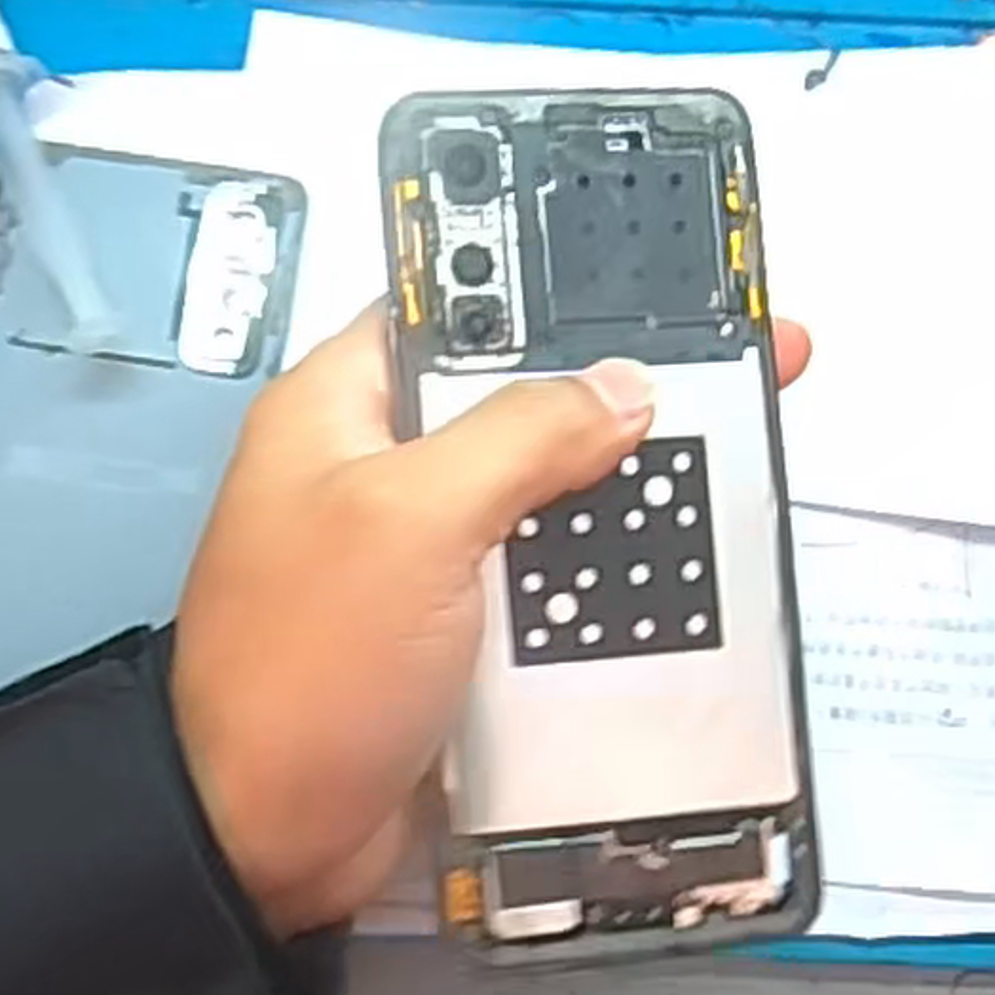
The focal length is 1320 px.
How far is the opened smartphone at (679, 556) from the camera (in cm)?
24.7
